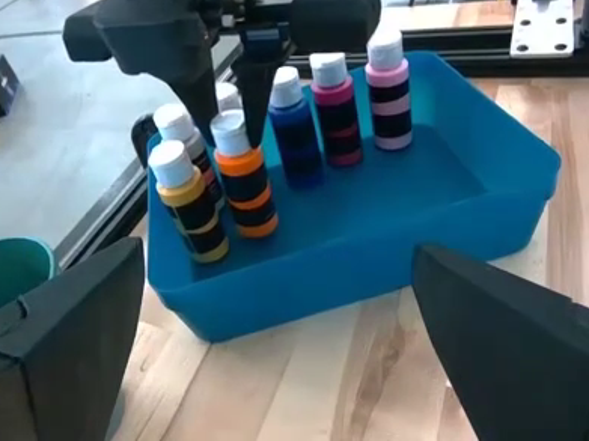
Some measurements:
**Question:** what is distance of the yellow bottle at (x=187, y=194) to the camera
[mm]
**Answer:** About 338 millimetres.

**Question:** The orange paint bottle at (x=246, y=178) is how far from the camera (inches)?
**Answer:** About 13.5 inches.

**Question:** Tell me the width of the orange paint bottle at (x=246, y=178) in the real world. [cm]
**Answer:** About 3.2 centimetres.

